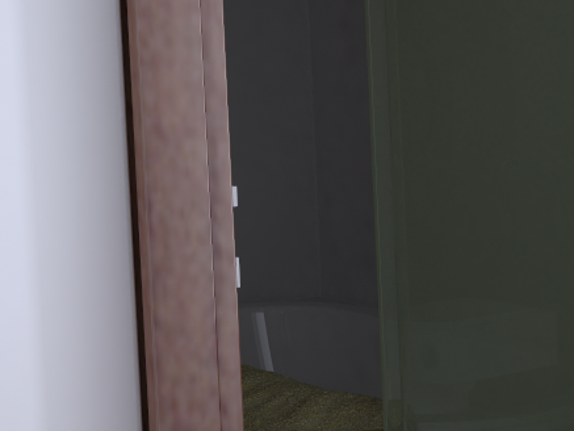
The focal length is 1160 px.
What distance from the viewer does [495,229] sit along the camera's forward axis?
1.93 m

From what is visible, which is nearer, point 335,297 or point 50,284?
point 50,284

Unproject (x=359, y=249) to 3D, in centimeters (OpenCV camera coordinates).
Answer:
(25, 11, 402)

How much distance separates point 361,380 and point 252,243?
67cm

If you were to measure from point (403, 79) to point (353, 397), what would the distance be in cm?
80

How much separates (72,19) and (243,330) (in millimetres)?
3009

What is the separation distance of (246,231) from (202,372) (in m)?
3.12

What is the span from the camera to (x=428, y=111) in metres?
2.05

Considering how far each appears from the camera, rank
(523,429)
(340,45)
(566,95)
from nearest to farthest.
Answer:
(566,95), (523,429), (340,45)

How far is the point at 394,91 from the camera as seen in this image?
6.98 feet

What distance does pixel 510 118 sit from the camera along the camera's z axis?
1876mm

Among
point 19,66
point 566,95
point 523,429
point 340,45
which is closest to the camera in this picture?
point 19,66

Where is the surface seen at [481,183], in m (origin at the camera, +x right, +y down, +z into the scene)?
(0.32, -0.05, 1.95)

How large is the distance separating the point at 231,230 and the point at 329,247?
323 centimetres

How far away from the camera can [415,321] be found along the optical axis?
214 centimetres

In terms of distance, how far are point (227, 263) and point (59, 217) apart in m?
0.14

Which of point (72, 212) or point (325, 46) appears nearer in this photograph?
point (72, 212)

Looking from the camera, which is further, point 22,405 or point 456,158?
point 456,158

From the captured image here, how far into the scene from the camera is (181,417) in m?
0.95

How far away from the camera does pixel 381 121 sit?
215 centimetres

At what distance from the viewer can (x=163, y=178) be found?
0.93m

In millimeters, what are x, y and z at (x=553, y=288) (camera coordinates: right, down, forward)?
(414, 112, 1832)

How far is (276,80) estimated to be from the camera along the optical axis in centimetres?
411
